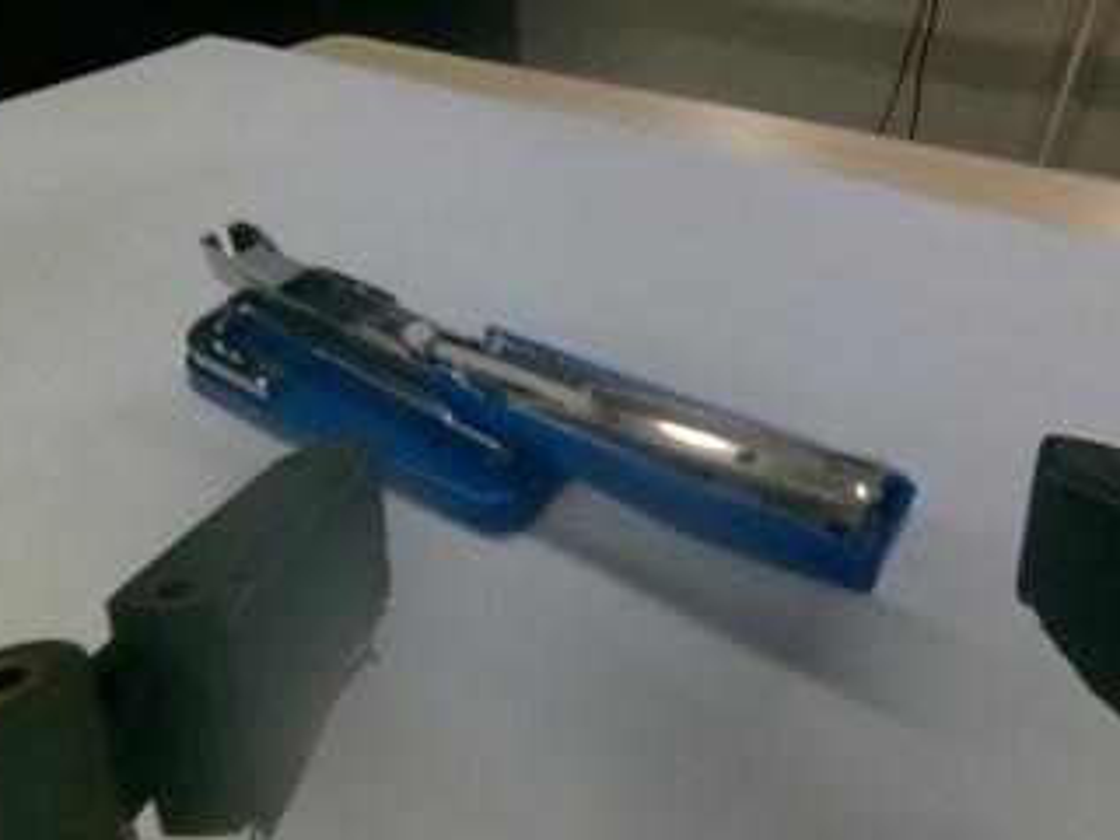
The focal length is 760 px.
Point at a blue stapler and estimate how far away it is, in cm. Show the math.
Position in the image: (502, 418)
Edge pixels: (498, 529), (563, 355)
Span in the image = sqrt((563 - 498)**2 + (529 - 355)**2) = 186 px
Real span ~ 4.5 cm
Depth = focal length * real span / span in the image = 760 * 4.5 / 186 = 18.4 cm
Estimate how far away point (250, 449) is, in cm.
21.4
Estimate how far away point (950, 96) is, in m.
1.28
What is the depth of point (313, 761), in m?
0.15
